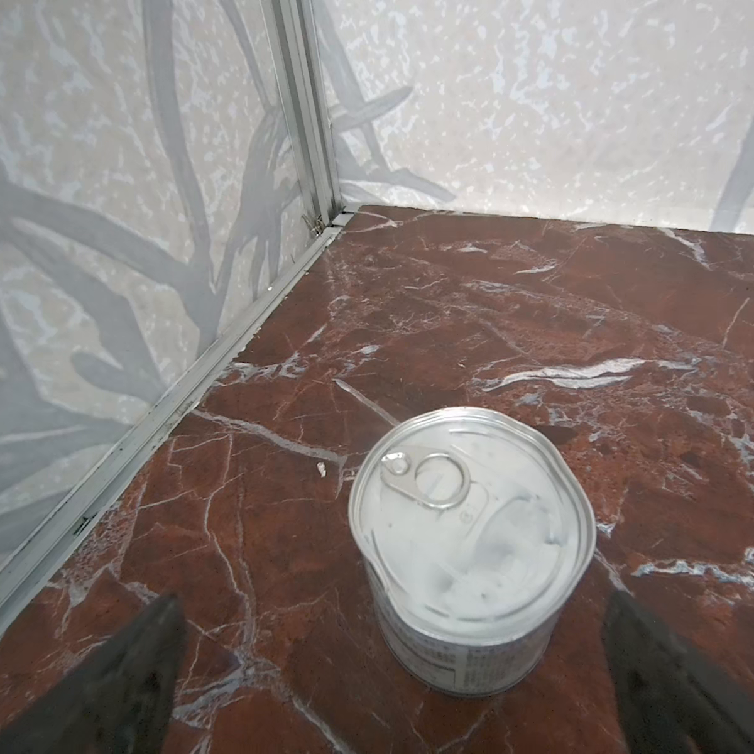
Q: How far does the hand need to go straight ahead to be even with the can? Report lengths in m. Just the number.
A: 0.039
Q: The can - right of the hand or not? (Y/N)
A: Y
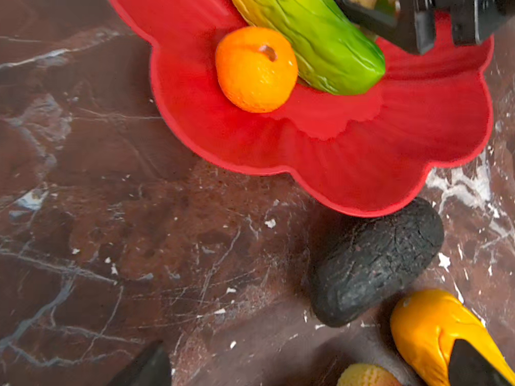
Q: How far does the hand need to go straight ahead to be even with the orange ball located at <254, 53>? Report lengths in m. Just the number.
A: 0.142
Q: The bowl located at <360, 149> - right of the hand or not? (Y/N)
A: Y
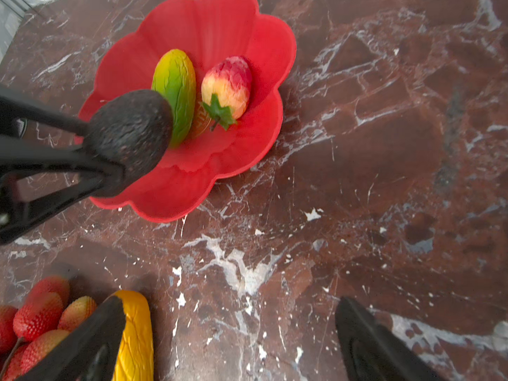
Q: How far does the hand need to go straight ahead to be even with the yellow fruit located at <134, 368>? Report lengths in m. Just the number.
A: 0.045
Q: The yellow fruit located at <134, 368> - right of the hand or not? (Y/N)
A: N
